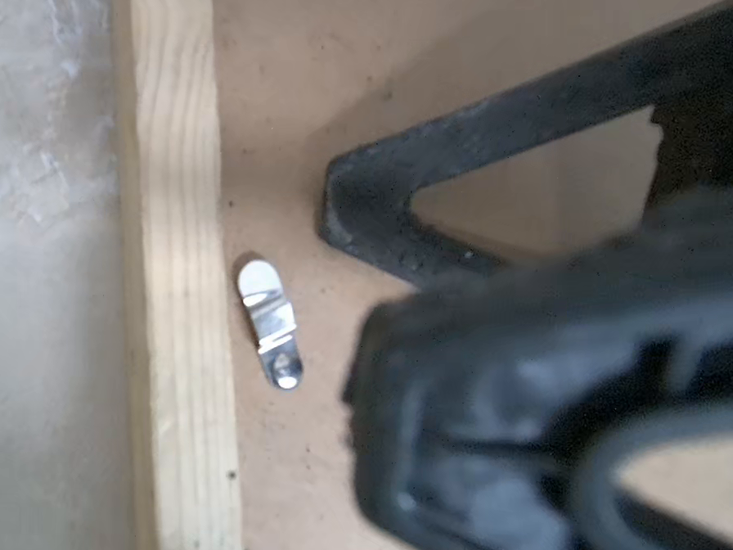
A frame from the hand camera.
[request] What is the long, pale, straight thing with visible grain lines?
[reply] A strip of wood
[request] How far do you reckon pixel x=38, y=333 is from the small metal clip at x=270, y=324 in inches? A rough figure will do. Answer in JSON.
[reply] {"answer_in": 2}
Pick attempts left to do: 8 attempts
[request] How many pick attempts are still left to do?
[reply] 8 attempts
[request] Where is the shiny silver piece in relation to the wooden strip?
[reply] It is lying on the brown surface just to the right of the wooden strip.
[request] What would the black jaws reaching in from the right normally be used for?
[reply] They are normally used for gripping and picking up objects.
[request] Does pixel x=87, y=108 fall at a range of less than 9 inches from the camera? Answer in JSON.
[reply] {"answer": true}
